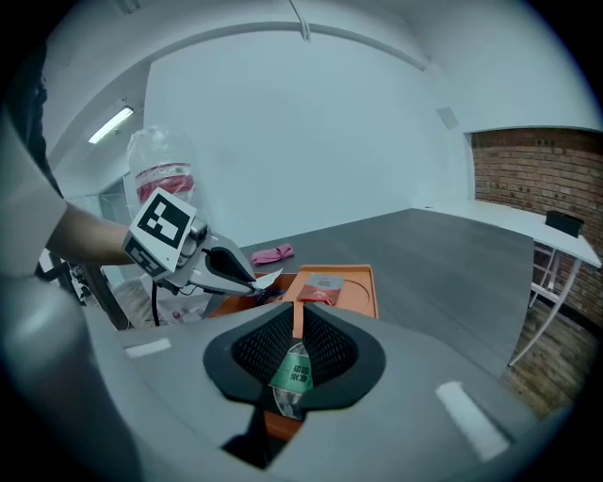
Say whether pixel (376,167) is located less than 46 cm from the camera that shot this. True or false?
false
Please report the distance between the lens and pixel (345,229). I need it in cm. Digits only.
69.0
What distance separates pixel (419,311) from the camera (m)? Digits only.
0.187
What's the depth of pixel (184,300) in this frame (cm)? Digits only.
35.9
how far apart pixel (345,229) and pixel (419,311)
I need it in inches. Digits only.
20.8
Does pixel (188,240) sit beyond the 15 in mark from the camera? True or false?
false
